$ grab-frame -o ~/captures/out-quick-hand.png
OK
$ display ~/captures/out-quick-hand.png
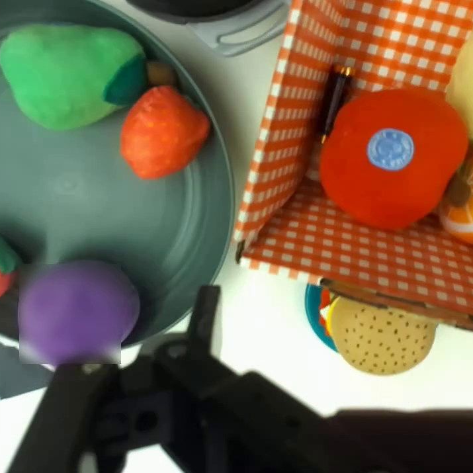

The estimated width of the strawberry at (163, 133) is 46 millimetres.
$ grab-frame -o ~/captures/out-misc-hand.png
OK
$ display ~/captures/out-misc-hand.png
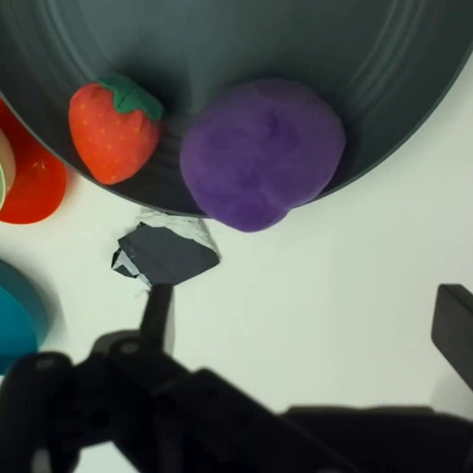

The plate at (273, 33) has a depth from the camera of 252 millimetres.
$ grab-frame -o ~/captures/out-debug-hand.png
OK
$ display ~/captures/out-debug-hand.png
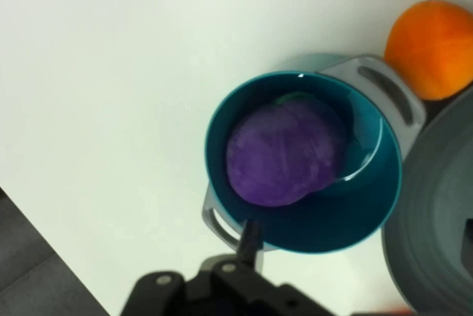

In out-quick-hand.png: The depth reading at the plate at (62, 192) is 355 millimetres.
